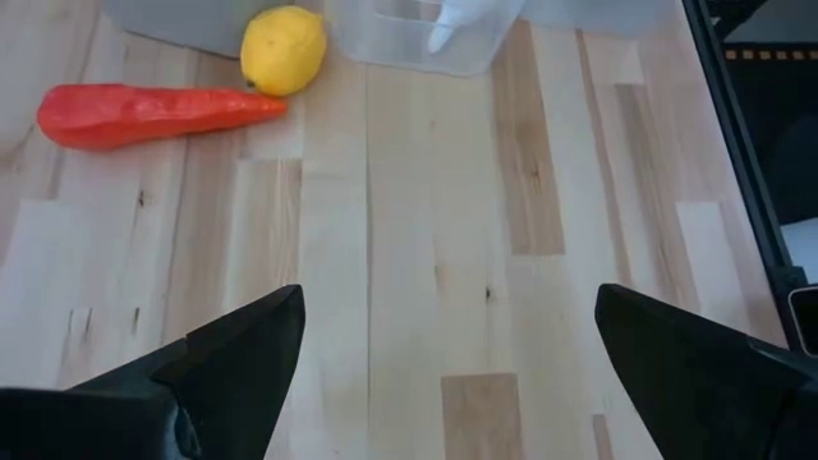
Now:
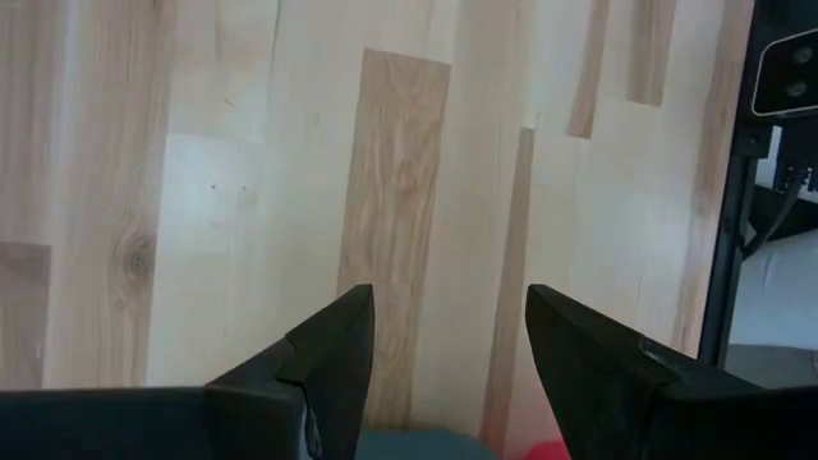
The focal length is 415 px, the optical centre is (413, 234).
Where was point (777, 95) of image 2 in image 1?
out of view
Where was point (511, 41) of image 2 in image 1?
[561, 339]
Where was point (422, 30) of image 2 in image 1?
[485, 349]
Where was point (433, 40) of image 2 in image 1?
[496, 356]
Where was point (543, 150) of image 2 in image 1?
[618, 431]
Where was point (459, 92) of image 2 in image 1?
[528, 396]
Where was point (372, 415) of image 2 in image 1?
out of view
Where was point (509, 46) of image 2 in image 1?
[560, 344]
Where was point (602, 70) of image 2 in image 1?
hidden
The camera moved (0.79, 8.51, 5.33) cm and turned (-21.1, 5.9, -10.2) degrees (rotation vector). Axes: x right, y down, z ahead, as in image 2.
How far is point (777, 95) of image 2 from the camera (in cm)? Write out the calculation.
Match in image 1: out of view, so can't triangulate
Depth by eye ≈ 23.1 cm
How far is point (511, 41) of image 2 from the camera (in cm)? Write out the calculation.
Match in image 1: (561, 339)
Lens distortion: small
With the camera's turn undone = (561, 339) rotated by (21.1, -5.9, 10.2) degrees = (504, 203)
Disparity in y = 203 − 41 = 162 px
Pixels from centre = 203 − 234 = -31 px
Depth = (focal length × move down − pixels from centre × move ahead) ÷ disparity = (415 × 8.51 − (-31) × 5.33) ÷ 162 = (3531.65 − (-165.23)) ÷ 162 = 3696.88 ÷ 162 = 22.8 cm
